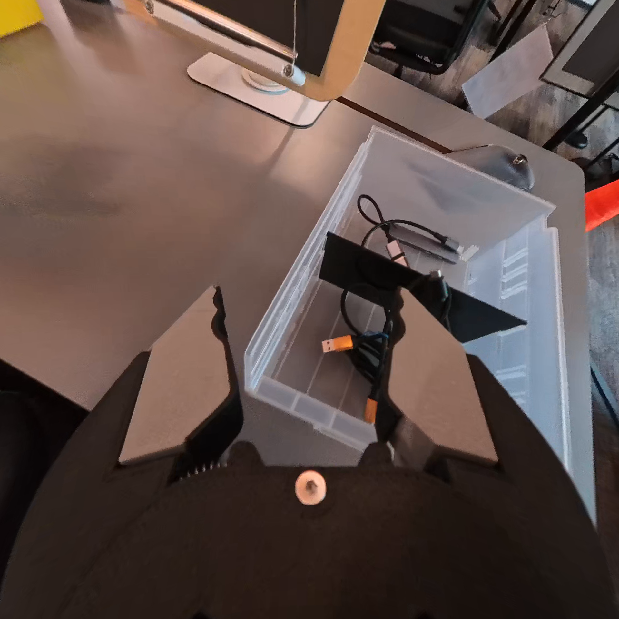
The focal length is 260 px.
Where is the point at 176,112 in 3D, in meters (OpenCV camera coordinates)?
(-0.199, -0.294, 0.387)

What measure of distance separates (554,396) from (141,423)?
0.823 ft

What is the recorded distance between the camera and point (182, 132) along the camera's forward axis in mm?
373

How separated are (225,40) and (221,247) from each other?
0.255 meters

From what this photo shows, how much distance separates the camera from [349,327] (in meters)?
0.267

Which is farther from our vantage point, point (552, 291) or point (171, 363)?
point (552, 291)

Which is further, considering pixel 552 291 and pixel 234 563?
pixel 552 291

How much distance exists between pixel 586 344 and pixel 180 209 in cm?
54.2

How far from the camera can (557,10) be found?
351.1 cm

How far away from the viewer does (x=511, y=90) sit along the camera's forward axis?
167.9 centimetres

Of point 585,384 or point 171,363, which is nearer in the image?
point 171,363

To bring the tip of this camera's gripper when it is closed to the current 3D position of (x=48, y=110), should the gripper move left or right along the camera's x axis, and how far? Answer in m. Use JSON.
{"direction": "left", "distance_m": 0.347}

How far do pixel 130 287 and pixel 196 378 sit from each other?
9.68 inches

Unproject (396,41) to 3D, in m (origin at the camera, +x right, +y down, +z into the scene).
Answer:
(0.474, -1.456, 1.411)

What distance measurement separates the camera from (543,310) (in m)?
0.225

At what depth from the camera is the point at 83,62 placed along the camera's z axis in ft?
1.302

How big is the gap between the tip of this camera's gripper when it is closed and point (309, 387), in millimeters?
137

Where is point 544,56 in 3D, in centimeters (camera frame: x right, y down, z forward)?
(137.4, -147.8, 151.7)

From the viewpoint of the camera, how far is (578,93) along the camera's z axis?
1.811 ft

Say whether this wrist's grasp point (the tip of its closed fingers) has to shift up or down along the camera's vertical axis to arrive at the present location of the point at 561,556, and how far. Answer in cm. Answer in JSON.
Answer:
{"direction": "down", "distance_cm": 5.7}

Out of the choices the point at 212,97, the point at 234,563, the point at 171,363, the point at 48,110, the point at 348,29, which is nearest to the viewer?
the point at 234,563

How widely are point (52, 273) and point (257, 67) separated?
34.0 cm

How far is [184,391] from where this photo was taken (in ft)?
0.240

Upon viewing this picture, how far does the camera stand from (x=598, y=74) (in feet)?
1.705

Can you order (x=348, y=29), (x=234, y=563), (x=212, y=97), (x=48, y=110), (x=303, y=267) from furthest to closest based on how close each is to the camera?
(x=212, y=97) > (x=48, y=110) > (x=348, y=29) > (x=303, y=267) > (x=234, y=563)

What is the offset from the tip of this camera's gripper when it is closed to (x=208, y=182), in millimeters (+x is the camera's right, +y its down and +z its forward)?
(-134, -153, 190)

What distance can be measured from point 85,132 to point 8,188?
0.119m
